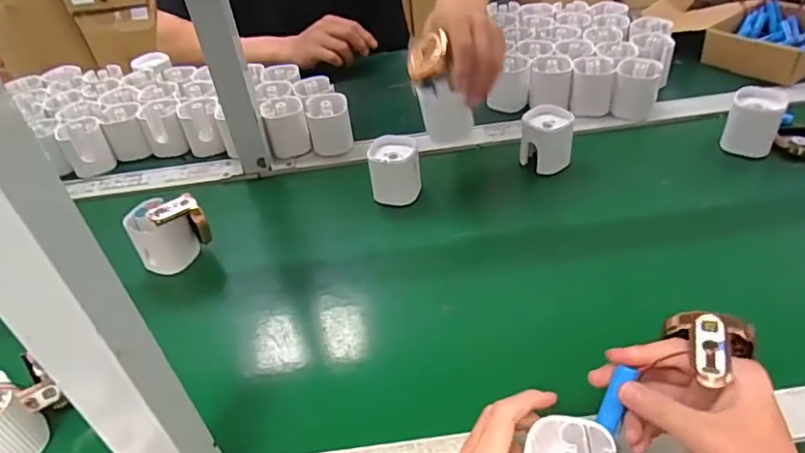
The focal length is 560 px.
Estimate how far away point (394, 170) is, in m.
0.649
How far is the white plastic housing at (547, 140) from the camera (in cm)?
69.3
